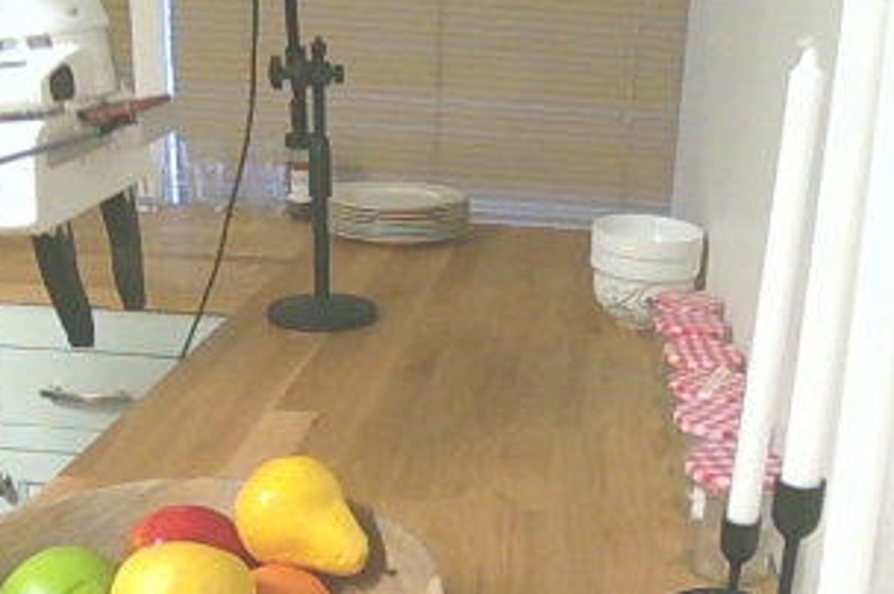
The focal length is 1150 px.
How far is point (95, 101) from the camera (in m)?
0.809
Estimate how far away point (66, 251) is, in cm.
80.0
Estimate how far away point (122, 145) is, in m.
0.871
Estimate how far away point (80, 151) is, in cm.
81.1
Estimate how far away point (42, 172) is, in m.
0.760
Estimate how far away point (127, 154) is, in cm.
87.9
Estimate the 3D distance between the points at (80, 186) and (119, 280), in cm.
11.8
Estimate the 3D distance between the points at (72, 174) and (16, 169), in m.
0.060
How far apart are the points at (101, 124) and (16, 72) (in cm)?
10.8
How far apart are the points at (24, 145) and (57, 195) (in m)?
0.049
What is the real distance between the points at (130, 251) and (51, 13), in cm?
19.8
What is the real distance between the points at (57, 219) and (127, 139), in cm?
11.7
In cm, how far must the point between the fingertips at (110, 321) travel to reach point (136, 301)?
4.0
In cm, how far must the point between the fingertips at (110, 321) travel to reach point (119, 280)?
4.6
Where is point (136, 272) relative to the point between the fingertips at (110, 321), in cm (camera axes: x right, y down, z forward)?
1.2, -4.0, 2.6
